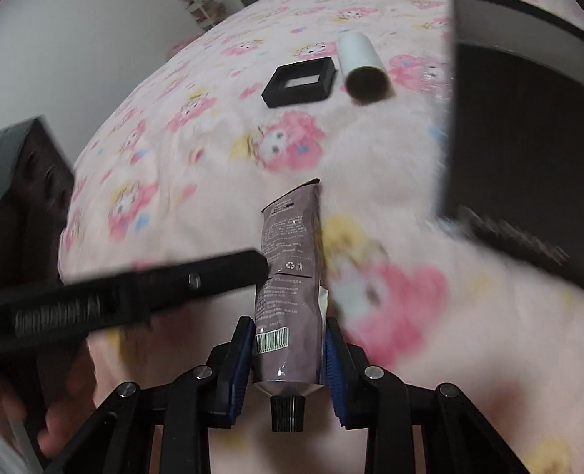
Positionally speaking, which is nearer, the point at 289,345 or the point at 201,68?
the point at 289,345

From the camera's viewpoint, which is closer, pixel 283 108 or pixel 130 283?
pixel 130 283

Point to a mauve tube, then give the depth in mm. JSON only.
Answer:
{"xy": [290, 256], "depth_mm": 129}

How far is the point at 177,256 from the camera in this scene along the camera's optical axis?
7.42 inches

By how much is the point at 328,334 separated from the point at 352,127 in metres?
0.157

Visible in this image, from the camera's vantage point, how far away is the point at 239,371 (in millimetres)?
79

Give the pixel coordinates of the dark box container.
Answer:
[519, 138]

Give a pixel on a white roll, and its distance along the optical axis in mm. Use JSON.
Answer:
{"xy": [359, 51], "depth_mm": 195}

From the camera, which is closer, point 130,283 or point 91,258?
point 130,283

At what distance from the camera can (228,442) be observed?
114 mm

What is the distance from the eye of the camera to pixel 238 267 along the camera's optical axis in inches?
4.46

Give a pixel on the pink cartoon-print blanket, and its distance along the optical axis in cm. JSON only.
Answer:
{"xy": [191, 172], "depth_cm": 24.0}

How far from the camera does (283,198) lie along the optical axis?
16.0cm

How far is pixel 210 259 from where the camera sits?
109 millimetres

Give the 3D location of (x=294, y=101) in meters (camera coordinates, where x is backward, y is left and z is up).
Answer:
(-0.236, -0.003, 0.139)

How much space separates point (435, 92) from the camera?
0.174 meters

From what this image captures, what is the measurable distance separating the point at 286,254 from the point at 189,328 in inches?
3.49

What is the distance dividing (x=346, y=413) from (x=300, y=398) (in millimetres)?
39

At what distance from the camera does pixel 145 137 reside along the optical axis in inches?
13.65

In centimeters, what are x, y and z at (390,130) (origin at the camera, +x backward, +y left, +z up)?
(-17.1, -7.4, 8.1)

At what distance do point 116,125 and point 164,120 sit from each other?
305 millimetres
